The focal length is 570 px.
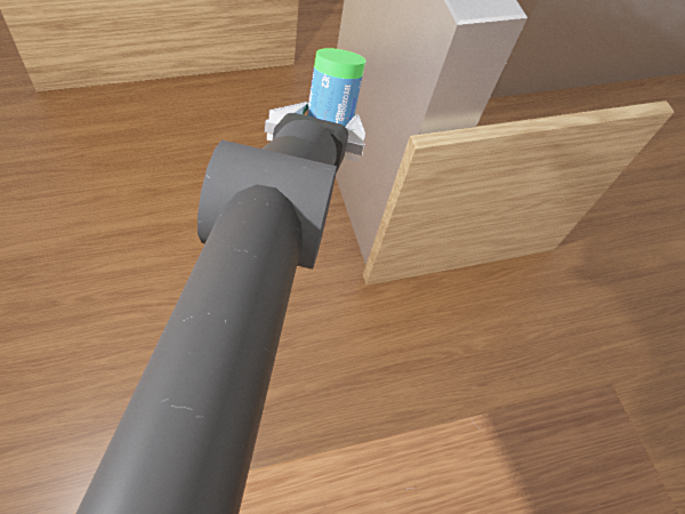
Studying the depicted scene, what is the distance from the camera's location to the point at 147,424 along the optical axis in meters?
0.24

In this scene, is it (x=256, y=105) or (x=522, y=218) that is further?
(x=256, y=105)

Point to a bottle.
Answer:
(336, 86)

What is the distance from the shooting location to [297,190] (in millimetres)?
417

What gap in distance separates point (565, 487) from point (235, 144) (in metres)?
0.46

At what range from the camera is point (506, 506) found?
0.56 metres

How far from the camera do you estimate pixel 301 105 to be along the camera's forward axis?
634mm

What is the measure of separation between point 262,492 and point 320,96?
0.41 meters

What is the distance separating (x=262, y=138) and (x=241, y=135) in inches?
2.44

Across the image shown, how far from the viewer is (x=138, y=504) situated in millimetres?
209

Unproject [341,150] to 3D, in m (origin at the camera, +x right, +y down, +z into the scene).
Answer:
(-0.001, -0.102, 0.550)

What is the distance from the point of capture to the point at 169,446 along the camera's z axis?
231 mm

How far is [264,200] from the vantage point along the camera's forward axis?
400 millimetres

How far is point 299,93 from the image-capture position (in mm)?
1817

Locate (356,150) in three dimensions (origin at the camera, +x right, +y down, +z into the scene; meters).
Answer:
(0.014, -0.108, 0.580)

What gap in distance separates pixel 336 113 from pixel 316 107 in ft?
0.07

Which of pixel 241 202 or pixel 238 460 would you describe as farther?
pixel 241 202

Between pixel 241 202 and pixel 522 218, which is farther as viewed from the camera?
pixel 522 218
